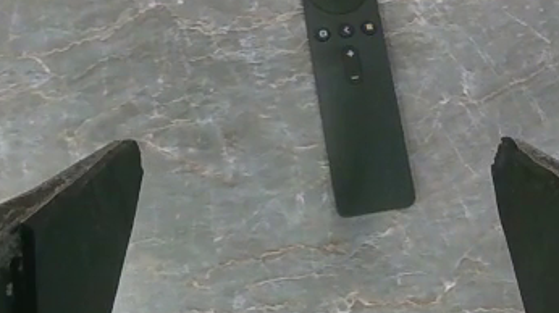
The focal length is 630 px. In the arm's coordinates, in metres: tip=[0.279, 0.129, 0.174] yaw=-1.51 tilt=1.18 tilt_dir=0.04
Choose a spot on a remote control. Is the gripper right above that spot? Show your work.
Remote control: pixel (367, 155)
Where the gripper would land: (303, 214)
Offset right in the image ≈ 0.031 m
Offset up in the image ≈ 0.026 m
Image right, in the arm's axes = (cos(yaw), sin(yaw)) = (cos(-1.51), sin(-1.51)) = (0.061, -0.998)
Image up, in the arm's axes = (-sin(yaw), cos(yaw)) = (0.998, 0.061)
Move = offset right · image right + offset up · image up = 0.031 · (0.061, -0.998) + 0.026 · (0.998, 0.061) = (0.028, -0.029) m
New position = tip + move = (0.279, 0.129) + (0.028, -0.029) = (0.307, 0.100) m
Length of the move = √(0.028² + (-0.029)²) = 0.040 m
Lined up (within 0.02 m)? 0.040 ≥ 0.02, so no
